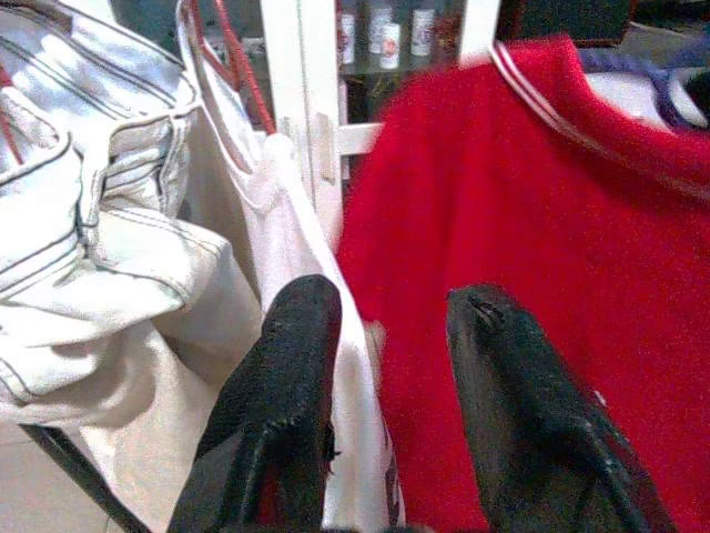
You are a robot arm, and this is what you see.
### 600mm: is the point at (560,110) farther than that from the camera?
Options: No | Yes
No

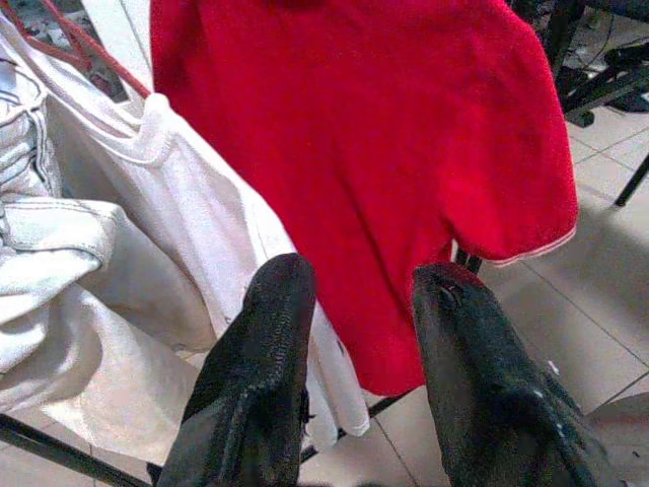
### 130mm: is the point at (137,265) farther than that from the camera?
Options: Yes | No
Yes

